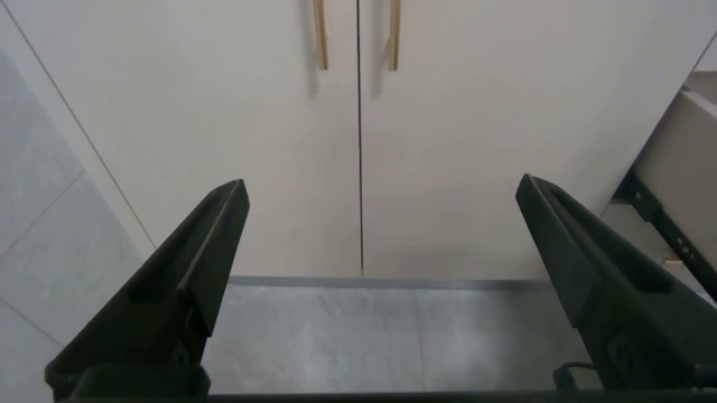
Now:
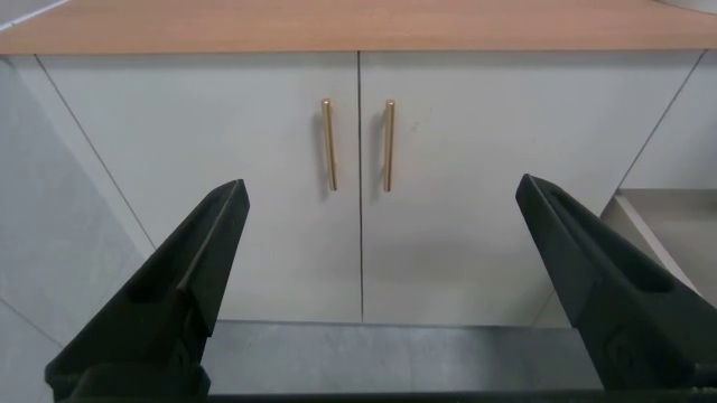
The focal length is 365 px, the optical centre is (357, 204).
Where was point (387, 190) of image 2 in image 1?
[392, 70]
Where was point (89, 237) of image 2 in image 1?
[15, 144]
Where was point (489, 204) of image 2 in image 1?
[520, 100]
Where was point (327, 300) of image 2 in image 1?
[320, 247]
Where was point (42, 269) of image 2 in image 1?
out of view
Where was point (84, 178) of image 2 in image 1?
[7, 66]
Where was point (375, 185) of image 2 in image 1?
[378, 69]
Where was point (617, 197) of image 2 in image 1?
[681, 91]
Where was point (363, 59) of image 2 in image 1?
out of view
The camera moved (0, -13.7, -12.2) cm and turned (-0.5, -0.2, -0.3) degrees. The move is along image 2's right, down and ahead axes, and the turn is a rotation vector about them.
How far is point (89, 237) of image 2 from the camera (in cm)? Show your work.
In image 1: (15, 144)
Lens distortion: small
Corrected for the turn = (15, 144) rotated by (0.5, 0.2, 0.3) degrees = (17, 139)
Disparity in y = 139 - 237 = -98 px
Pixels from centre = 139 - 204 = -65 px
Depth = (focal length * move down - pixels from centre * move ahead) / disparity = (365 * (-13.7) - (-65) * (-12.2)) / (-98) = (-5000.5 - 793) / (-98) = -5793.5 / (-98) = 59.1 cm
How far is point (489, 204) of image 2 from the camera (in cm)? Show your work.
In image 1: (520, 100)
Lens distortion: small
Corrected for the turn = (520, 100) rotated by (0.5, 0.2, 0.3) degrees = (522, 97)
Disparity in y = 97 - 204 = -107 px
Pixels from centre = 97 - 204 = -107 px
Depth = (focal length * move down - pixels from centre * move ahead) / disparity = (365 * (-13.7) - (-107) * (-12.2)) / (-107) = (-5000.5 - 1305.4) / (-107) = -6305.9 / (-107) = 58.9 cm
